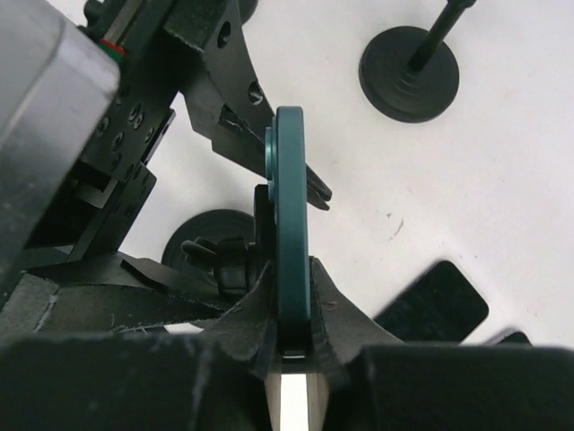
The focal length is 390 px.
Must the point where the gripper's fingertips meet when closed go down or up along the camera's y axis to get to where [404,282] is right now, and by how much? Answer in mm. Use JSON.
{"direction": "down", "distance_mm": 47}

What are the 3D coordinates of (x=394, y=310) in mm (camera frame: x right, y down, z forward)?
(104, 91, 369)

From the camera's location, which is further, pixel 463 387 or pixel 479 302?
pixel 479 302

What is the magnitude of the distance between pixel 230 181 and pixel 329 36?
202 millimetres

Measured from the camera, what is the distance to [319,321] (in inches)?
3.49

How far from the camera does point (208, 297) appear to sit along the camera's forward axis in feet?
0.54

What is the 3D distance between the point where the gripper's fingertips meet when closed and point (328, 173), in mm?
259

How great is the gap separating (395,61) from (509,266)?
0.25 meters

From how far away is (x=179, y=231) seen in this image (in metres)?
0.37

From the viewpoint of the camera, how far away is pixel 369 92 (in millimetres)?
415

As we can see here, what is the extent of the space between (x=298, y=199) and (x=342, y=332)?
41 millimetres

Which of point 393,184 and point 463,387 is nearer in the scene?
point 463,387

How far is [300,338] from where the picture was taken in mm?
101

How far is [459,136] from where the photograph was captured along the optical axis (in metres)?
0.42

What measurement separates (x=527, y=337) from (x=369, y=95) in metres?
0.29

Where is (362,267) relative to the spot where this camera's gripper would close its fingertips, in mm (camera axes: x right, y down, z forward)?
(71, 32, 231)

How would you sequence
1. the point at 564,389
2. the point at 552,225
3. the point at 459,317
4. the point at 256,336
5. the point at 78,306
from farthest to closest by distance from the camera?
the point at 552,225
the point at 459,317
the point at 78,306
the point at 256,336
the point at 564,389

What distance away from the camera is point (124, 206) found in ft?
0.52

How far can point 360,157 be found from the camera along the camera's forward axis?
40.5 cm

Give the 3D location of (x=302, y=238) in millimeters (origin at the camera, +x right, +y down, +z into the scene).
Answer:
(4, 6, 106)

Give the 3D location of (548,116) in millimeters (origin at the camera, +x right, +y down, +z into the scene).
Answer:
(302, -114, 433)

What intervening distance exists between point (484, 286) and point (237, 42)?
1.194ft

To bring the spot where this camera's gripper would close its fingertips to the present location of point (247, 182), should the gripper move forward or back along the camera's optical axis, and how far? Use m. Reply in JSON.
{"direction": "forward", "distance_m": 0.241}

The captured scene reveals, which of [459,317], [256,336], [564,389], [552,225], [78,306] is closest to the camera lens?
[564,389]

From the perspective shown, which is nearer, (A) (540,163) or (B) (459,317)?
(B) (459,317)

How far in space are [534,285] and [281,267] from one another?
1.278ft

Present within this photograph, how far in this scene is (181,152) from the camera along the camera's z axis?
392 mm
